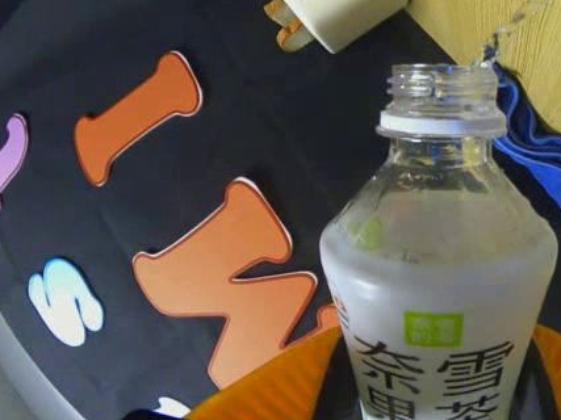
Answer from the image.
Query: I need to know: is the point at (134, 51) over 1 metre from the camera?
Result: no
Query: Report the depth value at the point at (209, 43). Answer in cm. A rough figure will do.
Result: The point at (209, 43) sits about 70 centimetres away.
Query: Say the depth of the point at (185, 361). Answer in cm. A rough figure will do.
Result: 72 centimetres, roughly.
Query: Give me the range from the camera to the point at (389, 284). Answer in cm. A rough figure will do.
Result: Close to 8 centimetres.
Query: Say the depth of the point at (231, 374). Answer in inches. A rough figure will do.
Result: It's about 26 inches away.
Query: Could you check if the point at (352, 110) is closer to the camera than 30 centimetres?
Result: no
